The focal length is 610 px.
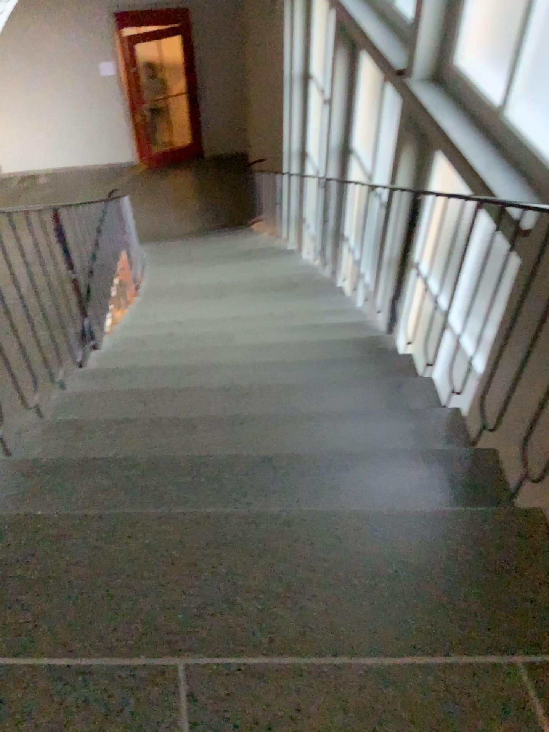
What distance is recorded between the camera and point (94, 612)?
4.61 feet

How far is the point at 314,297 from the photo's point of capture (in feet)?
14.5

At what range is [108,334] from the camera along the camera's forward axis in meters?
3.64

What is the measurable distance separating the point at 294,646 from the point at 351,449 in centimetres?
79

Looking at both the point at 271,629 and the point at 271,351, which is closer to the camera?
the point at 271,629

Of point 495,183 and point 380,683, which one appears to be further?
point 495,183

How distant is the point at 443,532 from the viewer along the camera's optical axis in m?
1.55

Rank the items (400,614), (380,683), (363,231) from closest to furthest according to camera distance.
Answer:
(380,683) → (400,614) → (363,231)

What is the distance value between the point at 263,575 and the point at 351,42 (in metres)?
3.97

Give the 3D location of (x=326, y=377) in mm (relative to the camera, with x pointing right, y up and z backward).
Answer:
(237, -86, -2750)

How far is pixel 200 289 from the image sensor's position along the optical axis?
4.80m

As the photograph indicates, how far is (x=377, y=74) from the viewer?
3.98 metres

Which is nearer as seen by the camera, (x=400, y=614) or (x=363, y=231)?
(x=400, y=614)

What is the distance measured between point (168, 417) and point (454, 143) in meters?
1.97

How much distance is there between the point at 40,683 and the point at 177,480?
0.66 m

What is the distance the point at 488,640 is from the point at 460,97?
2.78 metres

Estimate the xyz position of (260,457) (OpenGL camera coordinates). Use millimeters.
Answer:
(-42, -321, -1977)

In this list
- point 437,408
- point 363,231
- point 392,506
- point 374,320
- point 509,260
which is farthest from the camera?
point 363,231

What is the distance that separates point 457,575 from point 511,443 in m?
1.22

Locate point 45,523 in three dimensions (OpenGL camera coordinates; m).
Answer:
(-0.58, -0.42, -1.57)

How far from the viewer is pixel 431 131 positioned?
3.27m

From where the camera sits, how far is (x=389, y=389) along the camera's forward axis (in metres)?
2.56

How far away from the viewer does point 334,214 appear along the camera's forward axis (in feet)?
15.0
